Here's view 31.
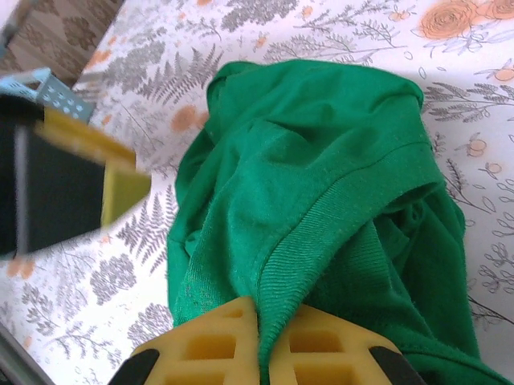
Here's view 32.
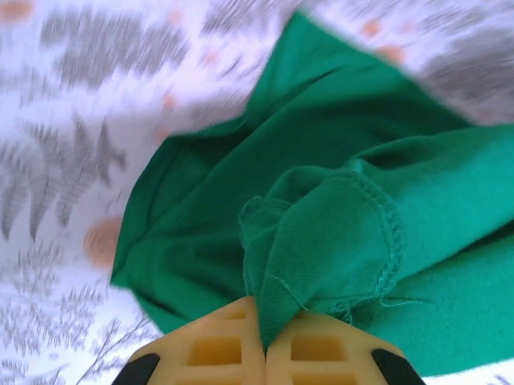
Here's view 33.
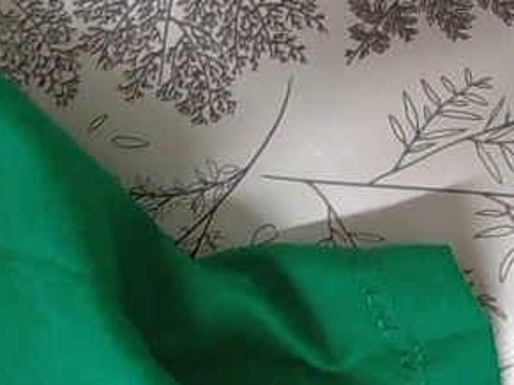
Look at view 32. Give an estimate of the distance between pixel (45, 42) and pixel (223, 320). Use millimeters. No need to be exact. 331 mm.
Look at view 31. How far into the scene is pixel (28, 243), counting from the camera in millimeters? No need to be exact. 138 mm.
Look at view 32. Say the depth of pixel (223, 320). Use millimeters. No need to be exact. 77 mm.
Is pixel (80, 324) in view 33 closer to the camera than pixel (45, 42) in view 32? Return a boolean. True
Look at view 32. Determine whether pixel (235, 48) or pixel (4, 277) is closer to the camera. Pixel (4, 277).
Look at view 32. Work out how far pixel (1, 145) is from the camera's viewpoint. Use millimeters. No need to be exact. 266 mm.
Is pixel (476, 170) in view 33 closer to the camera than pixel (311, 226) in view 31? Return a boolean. False
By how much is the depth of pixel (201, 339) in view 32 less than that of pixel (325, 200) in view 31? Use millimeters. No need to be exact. 24 mm.
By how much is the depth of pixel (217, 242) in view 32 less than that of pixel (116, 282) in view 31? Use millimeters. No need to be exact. 75 mm.
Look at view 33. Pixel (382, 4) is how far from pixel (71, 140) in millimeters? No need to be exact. 75 mm.
